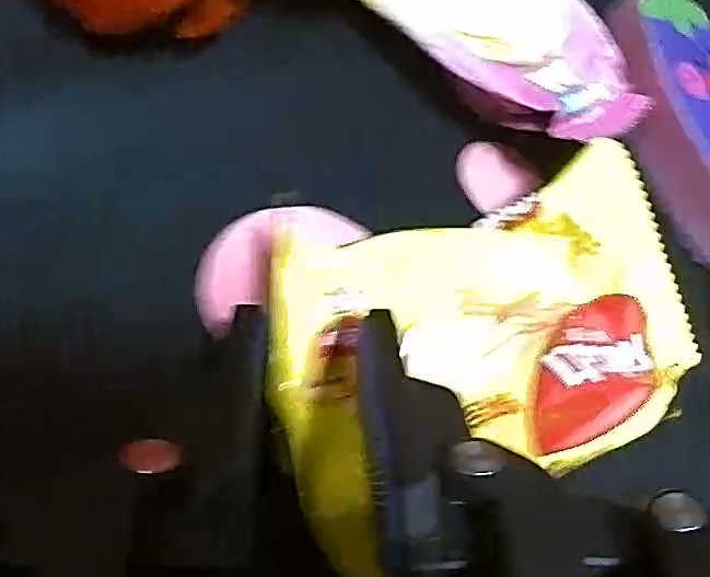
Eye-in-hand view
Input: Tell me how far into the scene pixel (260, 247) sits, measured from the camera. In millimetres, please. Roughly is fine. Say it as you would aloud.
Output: one hundred forty-four millimetres
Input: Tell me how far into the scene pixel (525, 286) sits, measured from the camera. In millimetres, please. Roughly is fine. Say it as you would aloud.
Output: one hundred forty-two millimetres
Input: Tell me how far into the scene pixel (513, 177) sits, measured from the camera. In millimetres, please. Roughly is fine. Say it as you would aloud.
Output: one hundred eighty-three millimetres
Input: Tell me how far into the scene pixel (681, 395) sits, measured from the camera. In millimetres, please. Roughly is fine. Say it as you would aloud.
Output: one hundred eighty-one millimetres
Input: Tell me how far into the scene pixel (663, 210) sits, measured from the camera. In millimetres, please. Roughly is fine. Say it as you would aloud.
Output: two hundred millimetres
